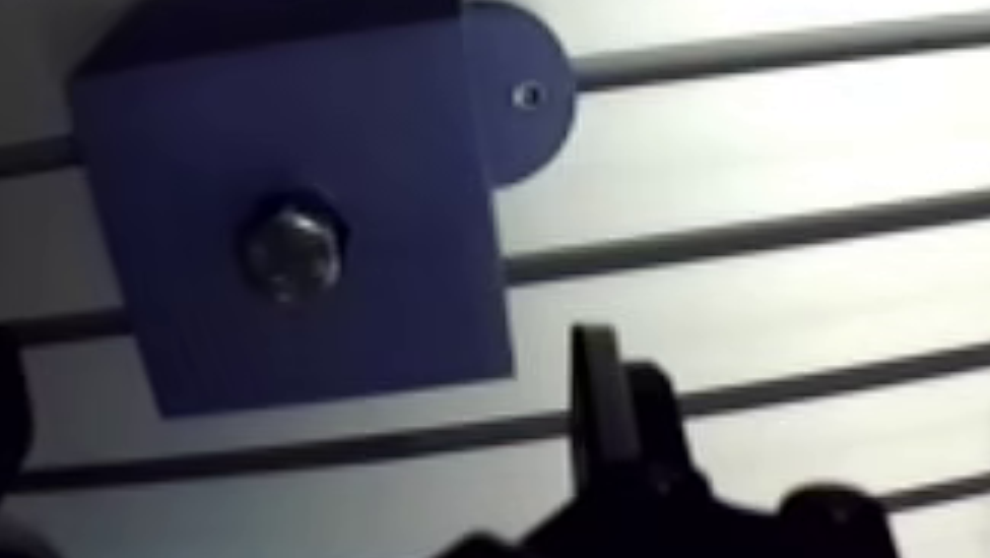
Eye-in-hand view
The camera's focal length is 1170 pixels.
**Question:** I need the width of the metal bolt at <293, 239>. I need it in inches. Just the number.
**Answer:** 0.7

